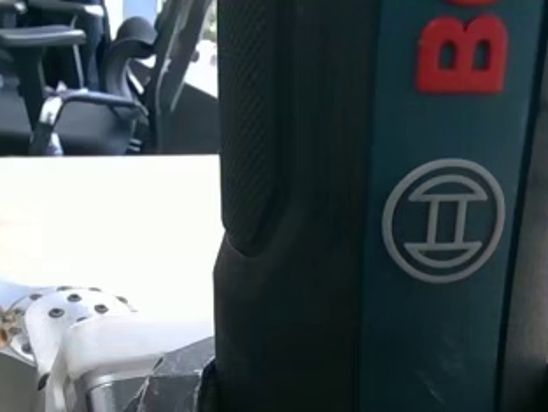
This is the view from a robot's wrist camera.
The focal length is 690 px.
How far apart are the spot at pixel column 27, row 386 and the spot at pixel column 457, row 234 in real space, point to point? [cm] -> 22.5
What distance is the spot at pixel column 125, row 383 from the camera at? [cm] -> 18.8
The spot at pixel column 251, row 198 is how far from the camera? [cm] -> 6.7
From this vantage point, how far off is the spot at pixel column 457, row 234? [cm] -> 6.2
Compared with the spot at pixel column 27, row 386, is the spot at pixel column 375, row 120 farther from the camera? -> Nope.
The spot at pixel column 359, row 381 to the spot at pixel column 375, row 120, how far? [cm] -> 2.5
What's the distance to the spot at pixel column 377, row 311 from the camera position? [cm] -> 6.3
